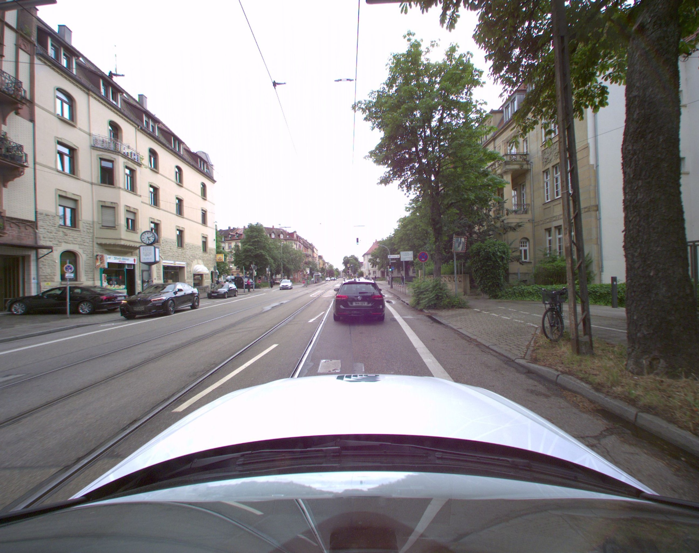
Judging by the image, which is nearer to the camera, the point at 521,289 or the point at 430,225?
the point at 430,225

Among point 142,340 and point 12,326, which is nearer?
point 142,340

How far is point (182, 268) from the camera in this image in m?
29.2

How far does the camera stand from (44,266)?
15.6 m

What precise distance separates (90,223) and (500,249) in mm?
26948

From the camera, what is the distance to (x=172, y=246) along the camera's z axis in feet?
89.9

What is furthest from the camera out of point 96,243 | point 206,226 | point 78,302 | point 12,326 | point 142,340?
point 206,226

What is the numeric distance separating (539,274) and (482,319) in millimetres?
10471

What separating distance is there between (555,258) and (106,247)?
31502 millimetres

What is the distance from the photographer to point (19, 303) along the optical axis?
13.1 meters

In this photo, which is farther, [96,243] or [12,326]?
[96,243]

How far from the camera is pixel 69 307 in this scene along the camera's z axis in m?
12.4

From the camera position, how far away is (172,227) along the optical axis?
27563 mm

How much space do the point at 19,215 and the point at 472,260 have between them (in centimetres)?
2559

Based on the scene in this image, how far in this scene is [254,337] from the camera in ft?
22.5

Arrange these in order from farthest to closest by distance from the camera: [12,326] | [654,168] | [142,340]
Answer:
[12,326]
[142,340]
[654,168]

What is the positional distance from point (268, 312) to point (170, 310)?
5.25m

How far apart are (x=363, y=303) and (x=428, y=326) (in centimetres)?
216

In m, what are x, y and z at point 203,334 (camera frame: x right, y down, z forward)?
(-4.28, 1.67, 7.42)

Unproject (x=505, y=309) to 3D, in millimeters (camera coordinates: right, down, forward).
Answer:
(5978, 1356, 10320)

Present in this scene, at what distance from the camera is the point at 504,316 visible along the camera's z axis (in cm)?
909

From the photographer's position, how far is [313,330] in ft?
25.0

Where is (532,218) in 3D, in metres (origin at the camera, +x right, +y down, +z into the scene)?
(13.18, -4.12, 19.34)
